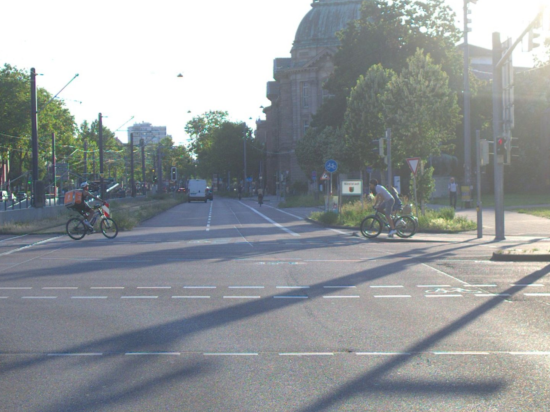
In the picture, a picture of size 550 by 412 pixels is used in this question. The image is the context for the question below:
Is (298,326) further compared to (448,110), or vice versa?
(448,110)

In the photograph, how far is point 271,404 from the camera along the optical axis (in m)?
9.31

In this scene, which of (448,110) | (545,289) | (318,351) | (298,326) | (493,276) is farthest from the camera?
(448,110)

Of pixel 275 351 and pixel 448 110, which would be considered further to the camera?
pixel 448 110

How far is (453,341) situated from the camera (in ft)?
43.1

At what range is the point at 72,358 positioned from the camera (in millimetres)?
11742

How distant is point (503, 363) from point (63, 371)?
3824 mm

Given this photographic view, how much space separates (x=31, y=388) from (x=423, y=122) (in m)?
46.3

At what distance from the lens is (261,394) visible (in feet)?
32.3

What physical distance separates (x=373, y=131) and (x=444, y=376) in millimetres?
59454

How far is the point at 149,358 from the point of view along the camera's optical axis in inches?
465

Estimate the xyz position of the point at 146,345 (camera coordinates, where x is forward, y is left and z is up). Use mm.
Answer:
(12729, 1257, -1357)

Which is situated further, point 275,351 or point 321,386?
point 275,351

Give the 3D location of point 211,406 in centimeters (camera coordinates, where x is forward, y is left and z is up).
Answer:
(918, 45, -141)

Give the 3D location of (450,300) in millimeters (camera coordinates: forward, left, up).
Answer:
(17949, -2411, -1284)

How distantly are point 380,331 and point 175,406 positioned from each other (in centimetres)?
515

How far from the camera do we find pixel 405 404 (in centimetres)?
933

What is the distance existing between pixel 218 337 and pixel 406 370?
3025 mm

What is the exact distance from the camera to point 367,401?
9.47m

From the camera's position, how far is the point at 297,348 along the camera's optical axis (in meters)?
12.6

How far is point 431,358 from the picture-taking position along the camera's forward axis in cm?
1192

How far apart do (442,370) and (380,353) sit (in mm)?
1257

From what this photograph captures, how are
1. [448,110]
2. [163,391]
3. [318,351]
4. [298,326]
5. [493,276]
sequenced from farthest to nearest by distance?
[448,110]
[493,276]
[298,326]
[318,351]
[163,391]
